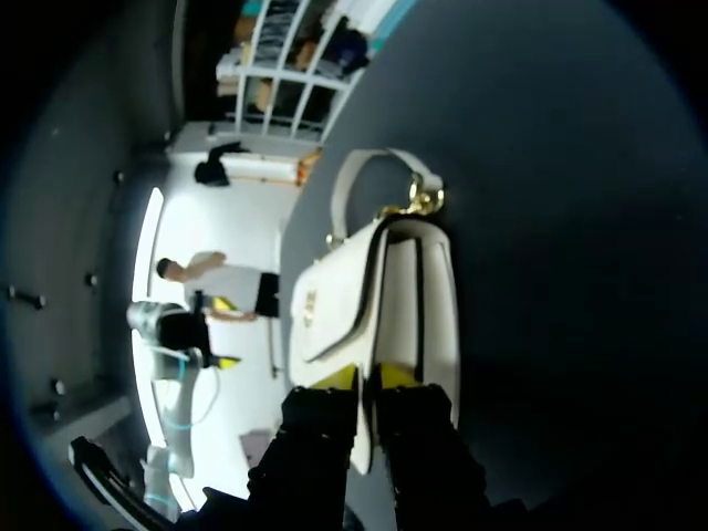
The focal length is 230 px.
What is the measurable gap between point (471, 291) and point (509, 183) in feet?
0.194

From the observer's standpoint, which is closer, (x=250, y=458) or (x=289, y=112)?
(x=250, y=458)

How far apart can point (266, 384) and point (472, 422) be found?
296.0cm

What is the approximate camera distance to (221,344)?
233.6 cm

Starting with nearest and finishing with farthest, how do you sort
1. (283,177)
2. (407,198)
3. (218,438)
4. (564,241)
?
(564,241) → (407,198) → (218,438) → (283,177)

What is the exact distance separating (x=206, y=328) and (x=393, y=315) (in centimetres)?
38.8

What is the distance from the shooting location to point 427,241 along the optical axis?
13.1 centimetres

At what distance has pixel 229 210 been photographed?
2597 millimetres

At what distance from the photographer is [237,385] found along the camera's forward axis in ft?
7.577

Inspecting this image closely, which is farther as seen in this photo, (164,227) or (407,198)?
(164,227)

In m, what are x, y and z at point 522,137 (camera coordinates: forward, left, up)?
(0.080, -0.076, 0.066)

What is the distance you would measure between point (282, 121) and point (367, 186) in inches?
158.99

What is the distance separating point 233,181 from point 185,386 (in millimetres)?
2989

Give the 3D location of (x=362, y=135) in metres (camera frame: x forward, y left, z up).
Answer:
(0.255, 0.002, 0.173)

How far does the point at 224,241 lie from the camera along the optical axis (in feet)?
8.373

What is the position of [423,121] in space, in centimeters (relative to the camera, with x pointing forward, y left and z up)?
(15.0, -4.5, 11.9)

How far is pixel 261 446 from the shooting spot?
2168mm

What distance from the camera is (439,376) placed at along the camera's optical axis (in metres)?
0.114

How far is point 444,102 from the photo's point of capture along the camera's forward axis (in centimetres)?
12.7

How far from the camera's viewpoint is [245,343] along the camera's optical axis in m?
2.462

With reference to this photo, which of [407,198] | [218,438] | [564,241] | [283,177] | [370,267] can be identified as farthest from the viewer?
[283,177]

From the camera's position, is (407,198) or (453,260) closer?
(453,260)

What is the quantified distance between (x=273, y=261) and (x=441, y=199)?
291.3 cm
